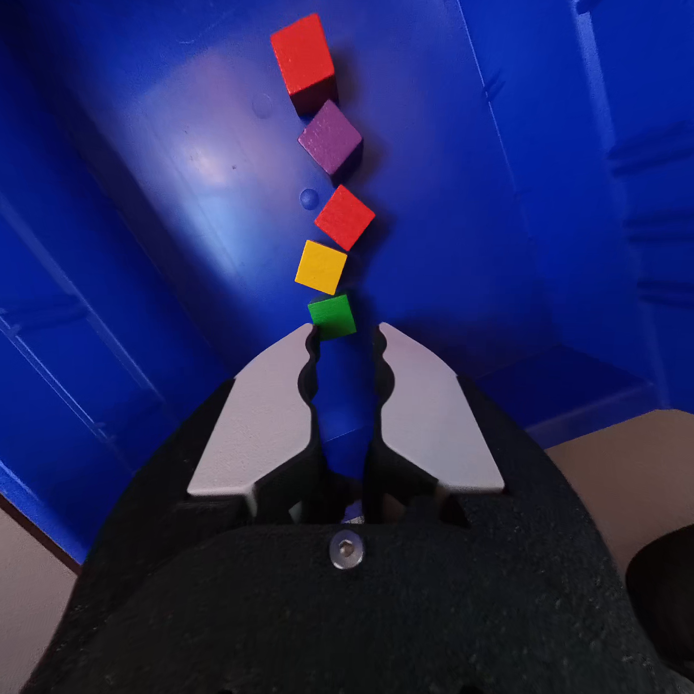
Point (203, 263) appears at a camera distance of 15.7cm.
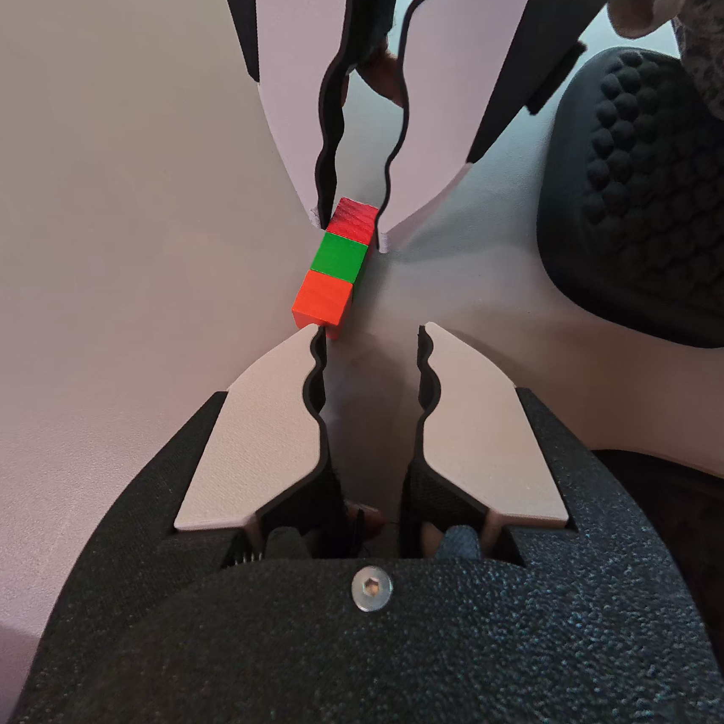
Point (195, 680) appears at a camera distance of 4.4cm.
